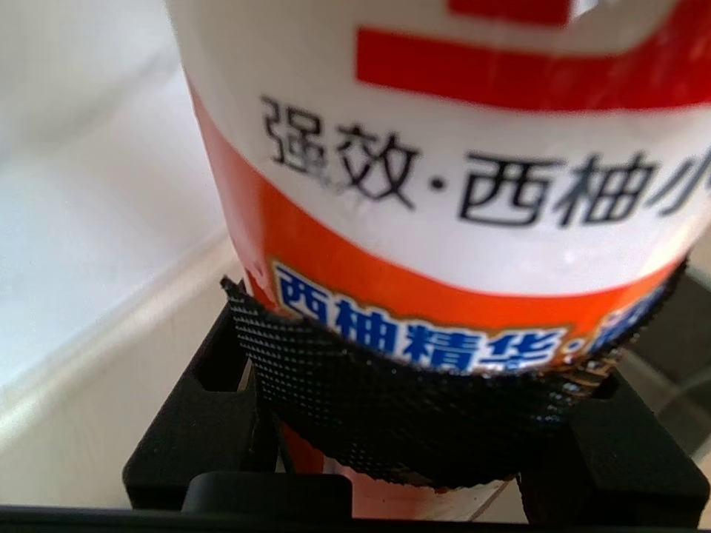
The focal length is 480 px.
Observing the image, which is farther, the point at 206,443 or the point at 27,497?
the point at 27,497

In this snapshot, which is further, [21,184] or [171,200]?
[171,200]

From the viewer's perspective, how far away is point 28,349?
0.499m

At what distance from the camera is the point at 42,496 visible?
1.694 ft

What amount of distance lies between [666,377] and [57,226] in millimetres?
774

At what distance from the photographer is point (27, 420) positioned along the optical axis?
55.0 cm

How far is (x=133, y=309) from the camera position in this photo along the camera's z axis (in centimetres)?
56.2

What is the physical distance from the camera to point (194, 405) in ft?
0.286

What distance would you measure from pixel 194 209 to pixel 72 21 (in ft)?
0.718

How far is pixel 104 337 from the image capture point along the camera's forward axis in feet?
1.833

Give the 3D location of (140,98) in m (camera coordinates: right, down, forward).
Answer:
(-0.189, -0.148, 0.421)

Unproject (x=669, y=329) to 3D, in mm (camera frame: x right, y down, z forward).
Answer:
(397, 79, 617)

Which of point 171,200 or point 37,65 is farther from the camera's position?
point 171,200

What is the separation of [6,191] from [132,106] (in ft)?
0.410

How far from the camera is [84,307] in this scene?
0.514 metres

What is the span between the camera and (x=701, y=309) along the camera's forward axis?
559mm

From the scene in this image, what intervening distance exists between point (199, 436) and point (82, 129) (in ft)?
1.339

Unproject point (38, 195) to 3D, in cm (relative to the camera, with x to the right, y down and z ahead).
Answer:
(-27.5, -6.2, 41.2)

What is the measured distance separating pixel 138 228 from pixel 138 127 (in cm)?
11.2

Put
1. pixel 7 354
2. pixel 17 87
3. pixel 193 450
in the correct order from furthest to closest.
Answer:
1. pixel 7 354
2. pixel 17 87
3. pixel 193 450

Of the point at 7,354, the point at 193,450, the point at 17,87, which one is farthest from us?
the point at 7,354

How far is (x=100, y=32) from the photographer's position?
36.9 centimetres

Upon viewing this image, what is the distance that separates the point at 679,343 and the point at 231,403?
0.691 m
